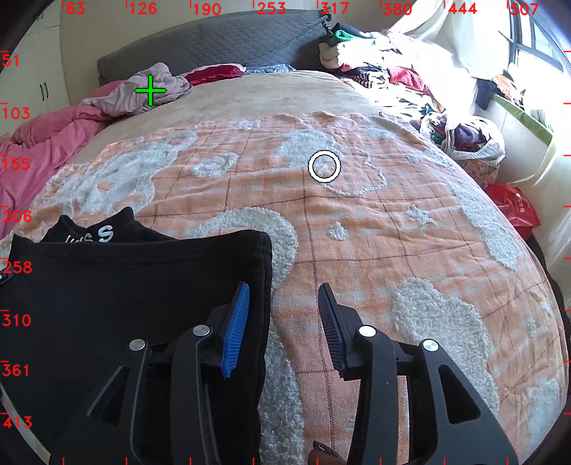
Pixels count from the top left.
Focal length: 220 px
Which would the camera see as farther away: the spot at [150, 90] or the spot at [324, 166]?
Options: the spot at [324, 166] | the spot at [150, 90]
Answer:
the spot at [150, 90]
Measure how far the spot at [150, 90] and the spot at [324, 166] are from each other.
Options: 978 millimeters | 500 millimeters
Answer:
978 millimeters
